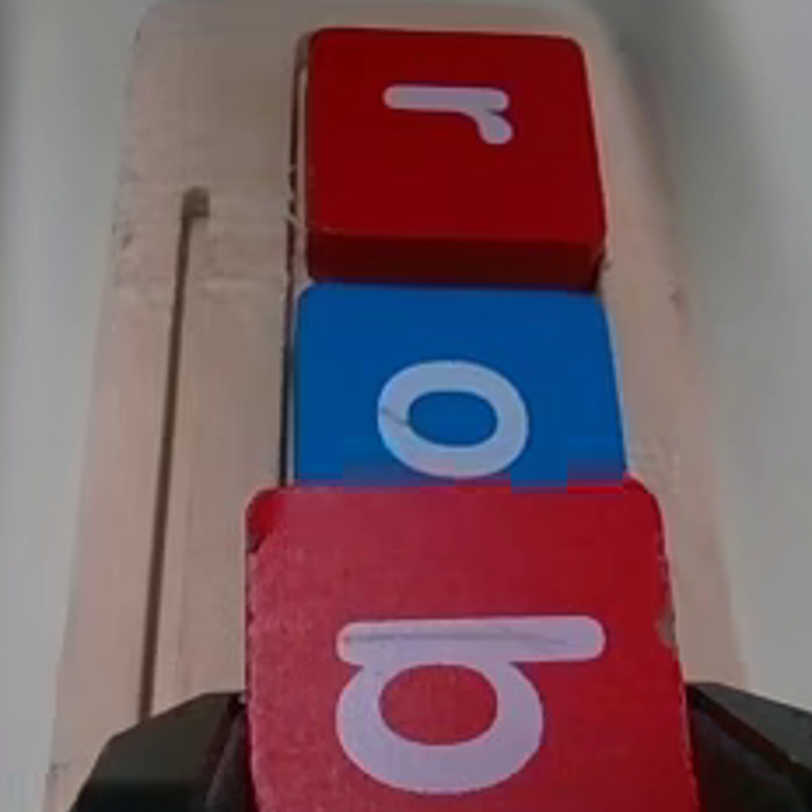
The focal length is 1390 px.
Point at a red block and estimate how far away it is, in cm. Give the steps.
Position in the image: (463, 666)
Opposite edges: (249, 701), (679, 691)
Size in the image = √((679 − 249)² + (701 − 691)²) = 430 px
Actual size ≈ 2.9 cm
Distance = focal length × actual size ÷ size in the image = 1390 × 2.9 ÷ 430 = 9.4 cm
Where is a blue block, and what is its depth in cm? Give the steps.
Position in the image: (425, 386)
Opposite edges: (295, 384), (614, 384)
Size in the image = 614 − 295 = 319 px
Actual size ≈ 2.7 cm
Distance = focal length × actual size ÷ size in the image = 1390 × 2.7 ÷ 319 = 11.8 cm
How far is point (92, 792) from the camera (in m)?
0.083
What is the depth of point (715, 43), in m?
0.162
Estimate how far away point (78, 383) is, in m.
0.137
